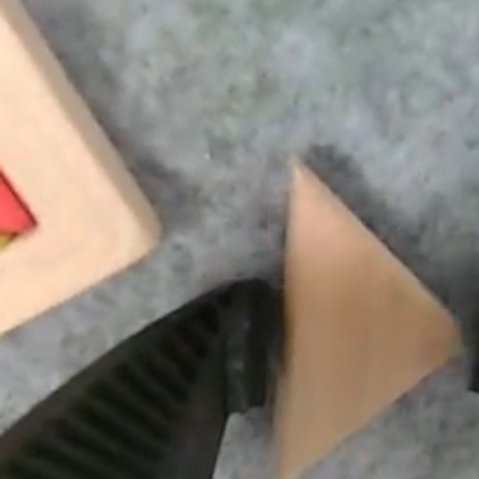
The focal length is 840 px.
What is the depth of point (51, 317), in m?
0.110
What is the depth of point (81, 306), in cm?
11.0
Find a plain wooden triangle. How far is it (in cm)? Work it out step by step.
Location: (347, 330)
Opposite edges: (286, 323), (460, 334)
Size in the image = √((460 - 286)² + (334 - 323)²) = 174 px
True size ≈ 2.3 cm
Depth = focal length · true size / size in the image = 840 · 2.3 / 174 = 11.1 cm
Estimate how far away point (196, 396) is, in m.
0.101
